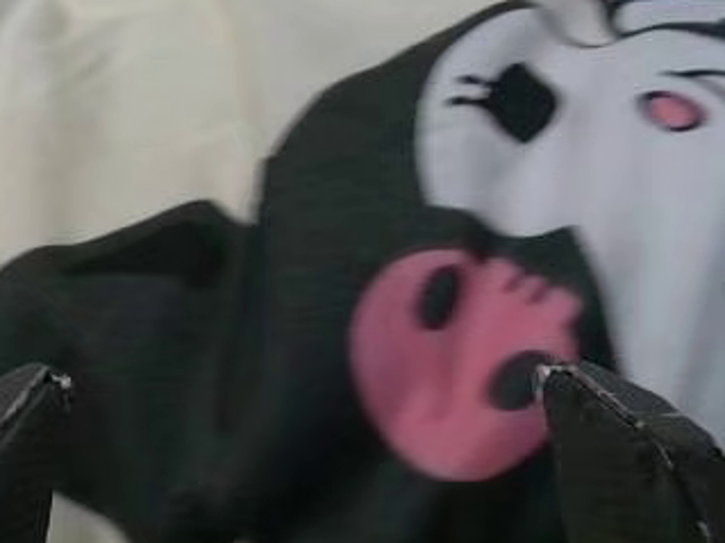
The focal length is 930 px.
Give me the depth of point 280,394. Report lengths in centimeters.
roughly 14.6 cm
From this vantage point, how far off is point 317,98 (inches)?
roughly 6.9 in
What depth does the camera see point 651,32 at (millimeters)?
roughly 185 mm
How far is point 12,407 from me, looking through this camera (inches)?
roughly 3.5 in
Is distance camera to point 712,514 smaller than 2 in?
nope
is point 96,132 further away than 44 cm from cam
nope
